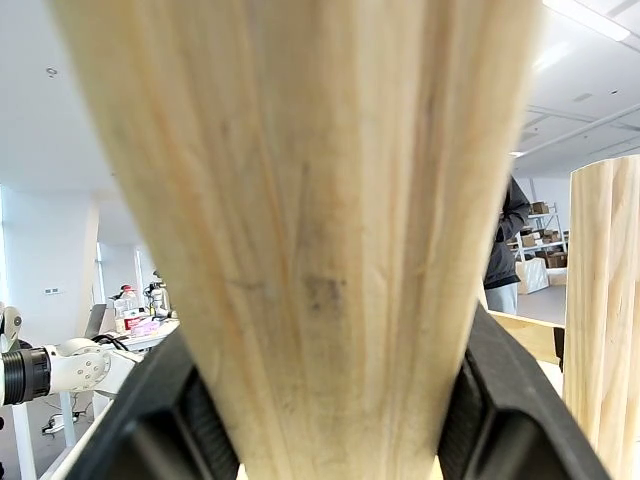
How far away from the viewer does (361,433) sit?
0.206 feet

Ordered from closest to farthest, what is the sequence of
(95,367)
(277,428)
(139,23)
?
(139,23), (277,428), (95,367)

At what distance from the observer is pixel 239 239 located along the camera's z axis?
44mm

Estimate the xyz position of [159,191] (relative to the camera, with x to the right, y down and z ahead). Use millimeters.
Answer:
(-23, -9, 41)

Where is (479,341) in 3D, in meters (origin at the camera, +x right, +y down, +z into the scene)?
(0.030, 0.018, 0.062)

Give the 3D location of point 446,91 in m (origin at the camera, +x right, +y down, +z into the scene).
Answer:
(0.015, -0.021, 0.039)

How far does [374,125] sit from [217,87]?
0.064ft

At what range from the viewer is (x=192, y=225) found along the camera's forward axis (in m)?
0.043

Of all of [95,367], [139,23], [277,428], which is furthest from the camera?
[95,367]

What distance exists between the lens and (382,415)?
61 millimetres

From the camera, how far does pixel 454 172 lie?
43 millimetres

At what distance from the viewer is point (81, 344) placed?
0.389 m

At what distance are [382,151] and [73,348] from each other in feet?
1.609

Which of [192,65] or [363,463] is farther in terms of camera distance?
[363,463]

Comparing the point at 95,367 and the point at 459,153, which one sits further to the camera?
the point at 95,367

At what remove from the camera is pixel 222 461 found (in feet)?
0.208

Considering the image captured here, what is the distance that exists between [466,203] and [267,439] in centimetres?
6.0

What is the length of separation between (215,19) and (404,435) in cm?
7.6

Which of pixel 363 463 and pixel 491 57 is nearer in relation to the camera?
pixel 491 57

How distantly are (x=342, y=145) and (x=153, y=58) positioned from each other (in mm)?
24

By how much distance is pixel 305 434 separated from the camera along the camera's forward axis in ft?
0.206

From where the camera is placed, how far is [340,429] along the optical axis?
0.204ft

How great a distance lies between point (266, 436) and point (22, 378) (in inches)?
17.63
